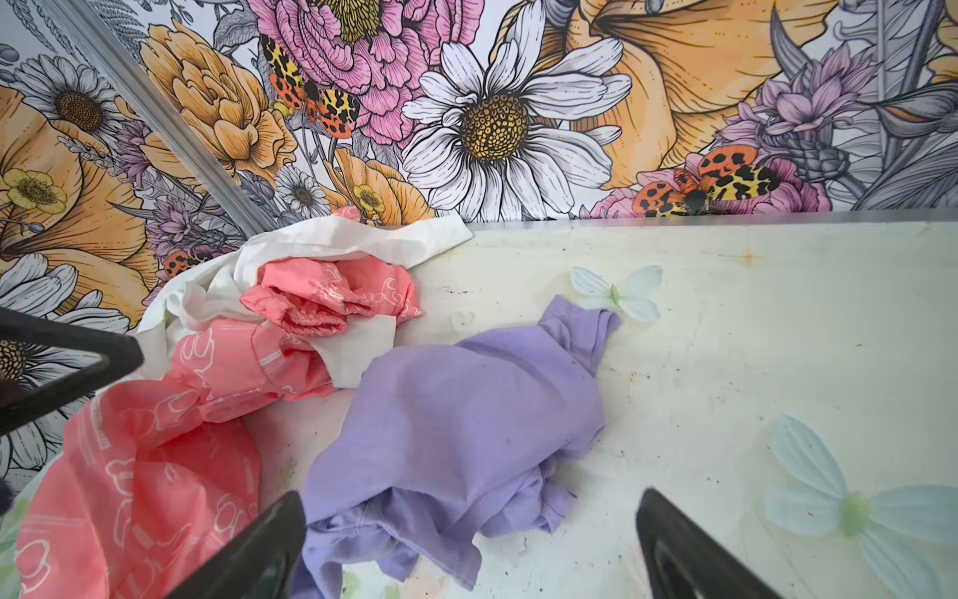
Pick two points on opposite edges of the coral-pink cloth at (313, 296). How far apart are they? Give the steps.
Real span ≈ 20.3 cm
Edges: (240, 298), (416, 294)
Span in pixels = √((416 - 240)² + (298 - 294)²) = 176 px
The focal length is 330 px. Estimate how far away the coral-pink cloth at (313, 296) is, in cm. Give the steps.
Depth = focal length · real span / span in pixels = 330 · 20.3 / 176 = 38.1 cm
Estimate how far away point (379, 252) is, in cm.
50.0
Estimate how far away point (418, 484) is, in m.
0.21
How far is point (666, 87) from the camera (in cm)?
36.0
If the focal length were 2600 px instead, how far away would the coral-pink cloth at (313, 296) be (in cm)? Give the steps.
Depth = focal length · real span / span in pixels = 2600 · 20.3 / 176 = 299.9 cm
